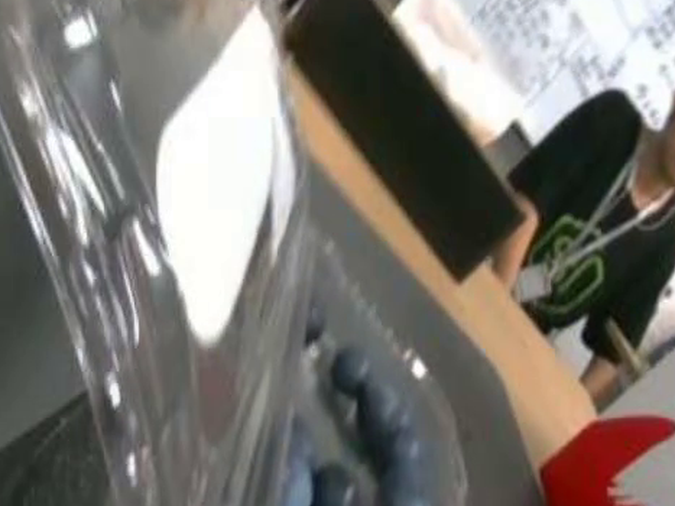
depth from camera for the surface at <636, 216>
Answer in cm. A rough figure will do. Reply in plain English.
Roughly 198 centimeters from the viewpoint.
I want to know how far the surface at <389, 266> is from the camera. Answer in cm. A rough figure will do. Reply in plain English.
Roughly 49 centimeters from the viewpoint.
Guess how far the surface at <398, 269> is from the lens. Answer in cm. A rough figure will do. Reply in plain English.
The camera is 51 centimeters from the surface at <398, 269>.
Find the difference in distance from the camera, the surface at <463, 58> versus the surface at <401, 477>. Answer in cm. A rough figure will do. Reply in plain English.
About 36 centimeters.
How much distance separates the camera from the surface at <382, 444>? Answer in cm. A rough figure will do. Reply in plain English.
About 28 centimeters.
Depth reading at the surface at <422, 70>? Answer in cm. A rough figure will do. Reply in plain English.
Somewhere near 58 centimeters.
